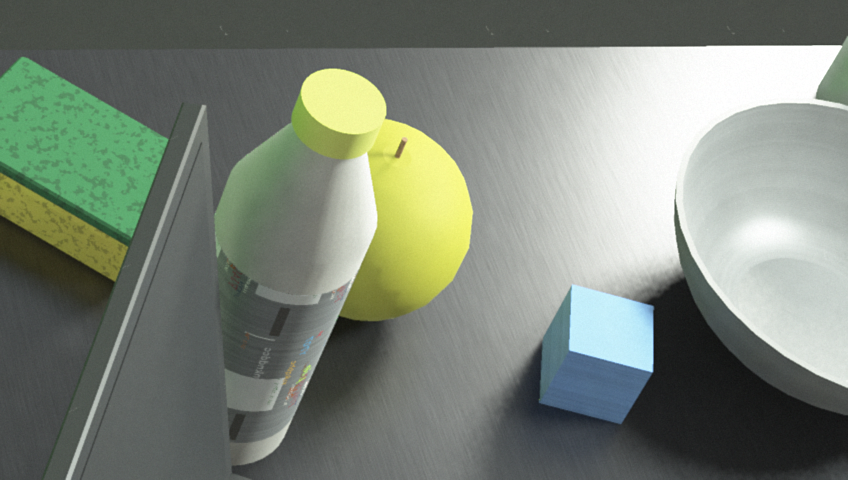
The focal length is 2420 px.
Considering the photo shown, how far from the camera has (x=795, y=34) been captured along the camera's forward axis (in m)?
2.680

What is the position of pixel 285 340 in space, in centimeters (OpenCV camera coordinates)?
(-5.0, 3.6, 87.5)

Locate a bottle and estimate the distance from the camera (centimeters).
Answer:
(292, 252), 84.1 centimeters

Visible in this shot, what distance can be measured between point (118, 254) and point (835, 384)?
11.55 inches

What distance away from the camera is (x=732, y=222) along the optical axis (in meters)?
1.089

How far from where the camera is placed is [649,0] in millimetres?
2640

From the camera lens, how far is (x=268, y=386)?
895 millimetres

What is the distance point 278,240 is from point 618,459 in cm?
22.1

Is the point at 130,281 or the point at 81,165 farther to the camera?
the point at 81,165

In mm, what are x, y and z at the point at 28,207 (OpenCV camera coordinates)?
(-158, -13, 965)

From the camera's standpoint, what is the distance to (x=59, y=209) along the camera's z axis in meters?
0.959

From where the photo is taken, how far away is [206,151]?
0.795 metres

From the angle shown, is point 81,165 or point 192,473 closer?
point 192,473

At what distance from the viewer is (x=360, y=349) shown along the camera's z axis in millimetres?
989

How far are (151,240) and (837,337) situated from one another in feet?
1.409

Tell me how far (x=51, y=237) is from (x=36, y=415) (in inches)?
3.36

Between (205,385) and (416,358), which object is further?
(416,358)

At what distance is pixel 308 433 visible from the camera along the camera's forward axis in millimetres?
953
